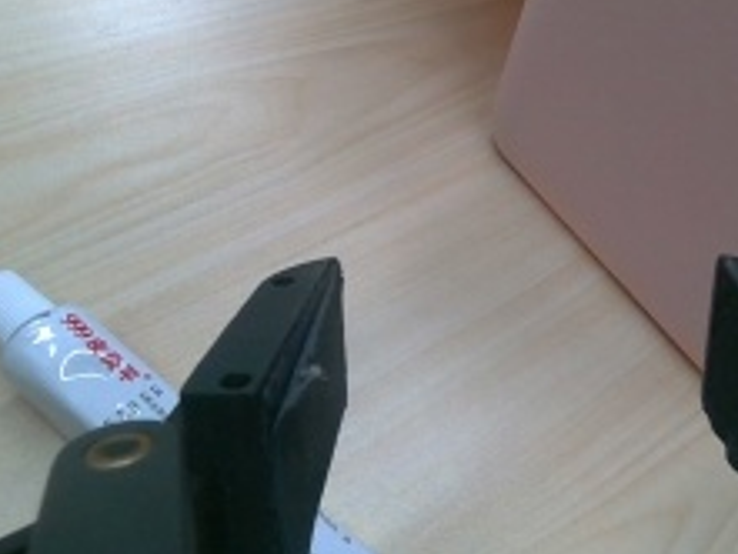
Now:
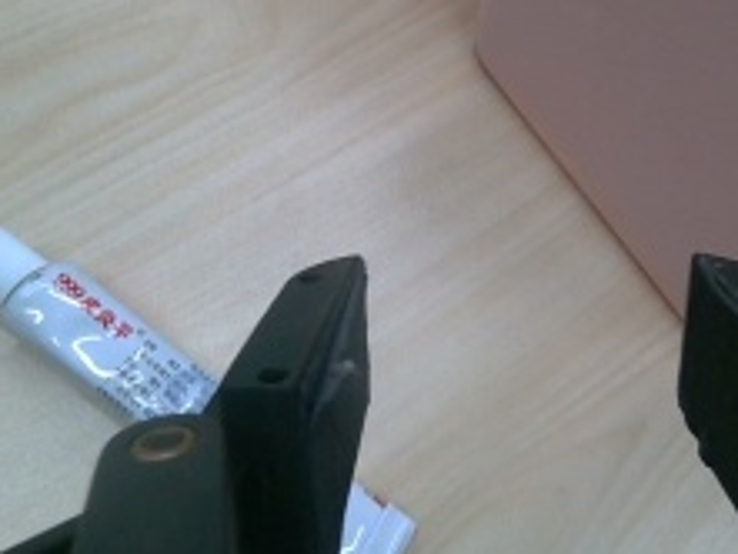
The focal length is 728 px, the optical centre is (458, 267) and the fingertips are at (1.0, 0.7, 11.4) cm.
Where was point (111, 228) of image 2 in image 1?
[128, 286]
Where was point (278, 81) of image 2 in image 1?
[302, 162]
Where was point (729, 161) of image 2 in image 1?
out of view
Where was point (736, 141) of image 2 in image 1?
out of view
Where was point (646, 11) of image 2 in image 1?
[659, 59]
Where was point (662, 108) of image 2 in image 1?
[682, 156]
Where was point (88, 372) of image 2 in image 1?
[85, 409]
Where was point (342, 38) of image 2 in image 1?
[364, 127]
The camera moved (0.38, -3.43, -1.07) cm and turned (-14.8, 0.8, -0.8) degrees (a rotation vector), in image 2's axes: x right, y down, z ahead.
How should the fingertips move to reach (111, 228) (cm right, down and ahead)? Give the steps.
In image 1: (128, 286)
Lens distortion: small
With the camera's turn undone = (128, 286) rotated by (14.8, -0.8, 0.8) degrees = (107, 89)
Parallax in y = 89 − 228 = -139 px
Pixels from centre = 89 − 267 = -178 px
Depth = (focal length × move down − pixels from centre × move ahead) / parallax = (728 × (-3.43) − (-178) × (-1.07)) / (-139) = (-2497.04 − 190.46) / (-139) = -2687.5 / (-139) = 19.3 cm
Right of the camera = (x − centre x) × depth / focal length = (111 − 458) × 19.3 / 728 = -9.2 cm
Down from the camera = (y − centre y) × depth / focal length = (228 − 267) × 19.3 / 728 = -1.0 cm
From the fingertips = (right, down, depth) − fingertips = (-9.2, -1.0, 19.3) − (1.0, 0.7, 11.4) = (-10.2, -1.7, 7.9) cm
Would closing now pinch that exact spot? no
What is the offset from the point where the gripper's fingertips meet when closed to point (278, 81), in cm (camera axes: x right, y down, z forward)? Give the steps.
In image 1: (302, 162)
Lens distortion: small
With the camera's turn undone = (302, 162) rotated by (14.8, -0.8, 0.8) degrees = (282, -45)
Parallax in y = -45 − 81 = -126 px
Pixels from centre = -45 − 267 = -312 px
Depth = (focal length × move down − pixels from centre × move ahead) / parallax = (728 × (-3.43) − (-312) × (-1.07)) / (-126) = (-2497.04 − 333.84) / (-126) = -2830.88 / (-126) = 22.5 cm
Right of the camera = (x − centre x) × depth / focal length = (278 − 458) × 22.5 / 728 = -5.6 cm
Down from the camera = (y − centre y) × depth / focal length = (81 − 267) × 22.5 / 728 = -5.7 cm
From the fingertips = (right, down, depth) − fingertips = (-5.6, -5.7, 22.5) − (1.0, 0.7, 11.4) = (-6.6, -6.4, 11.1) cm
Would closing now pinch that exact spot? no
